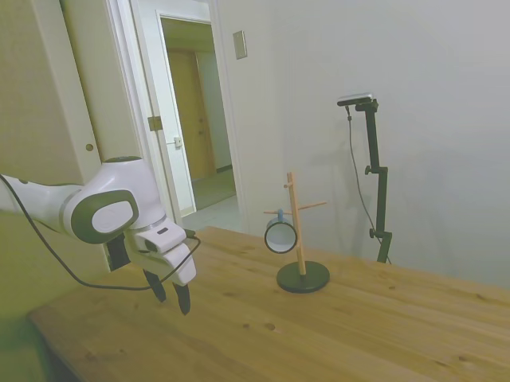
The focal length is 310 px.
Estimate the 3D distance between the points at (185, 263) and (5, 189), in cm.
31.8
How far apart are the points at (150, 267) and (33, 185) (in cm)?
26.7
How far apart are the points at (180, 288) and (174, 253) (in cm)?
9.9
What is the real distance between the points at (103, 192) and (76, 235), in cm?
8.3
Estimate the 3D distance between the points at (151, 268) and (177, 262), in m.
0.11
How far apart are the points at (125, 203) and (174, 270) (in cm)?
16.0
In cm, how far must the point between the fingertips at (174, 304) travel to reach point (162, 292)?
4.4
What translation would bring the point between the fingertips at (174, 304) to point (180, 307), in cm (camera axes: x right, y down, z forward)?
2.5, -0.9, -4.3
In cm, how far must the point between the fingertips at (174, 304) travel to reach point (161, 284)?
5.5
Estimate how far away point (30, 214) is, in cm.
54.4
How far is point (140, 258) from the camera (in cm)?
68.0
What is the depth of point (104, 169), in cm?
56.0
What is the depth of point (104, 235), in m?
0.52
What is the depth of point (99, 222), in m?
0.51
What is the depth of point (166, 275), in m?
0.63
